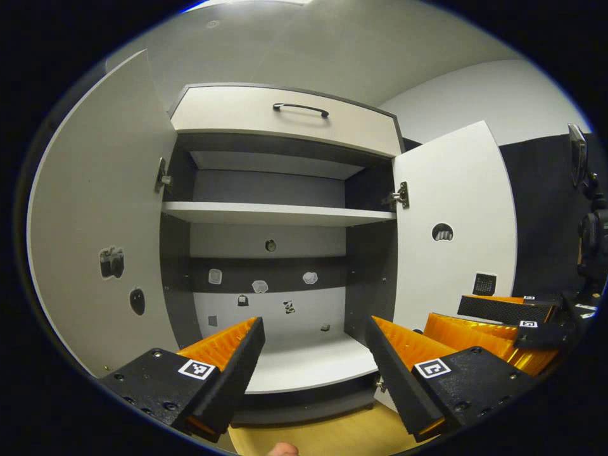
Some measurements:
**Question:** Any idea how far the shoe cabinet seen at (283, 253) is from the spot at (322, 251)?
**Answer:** 11.7cm

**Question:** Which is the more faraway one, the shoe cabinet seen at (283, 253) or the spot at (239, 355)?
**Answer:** the shoe cabinet seen at (283, 253)

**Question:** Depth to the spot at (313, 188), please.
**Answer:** 60.2cm

